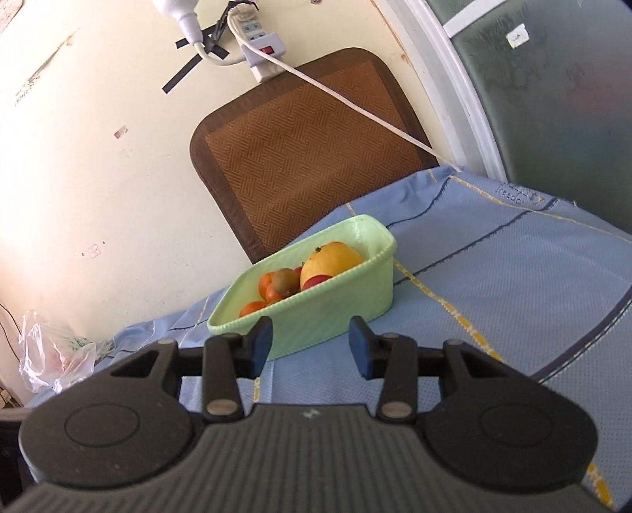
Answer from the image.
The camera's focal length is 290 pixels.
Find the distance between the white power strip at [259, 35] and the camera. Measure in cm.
Estimated at 39.3 centimetres.
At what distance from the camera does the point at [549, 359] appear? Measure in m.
0.107 metres, roughly.
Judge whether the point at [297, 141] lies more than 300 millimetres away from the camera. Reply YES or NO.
YES
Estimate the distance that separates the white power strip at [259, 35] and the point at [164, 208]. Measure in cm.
~35.9 centimetres
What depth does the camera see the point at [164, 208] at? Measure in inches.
The depth is 19.9 inches.
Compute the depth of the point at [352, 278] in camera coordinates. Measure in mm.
Roughly 200 millimetres from the viewpoint.
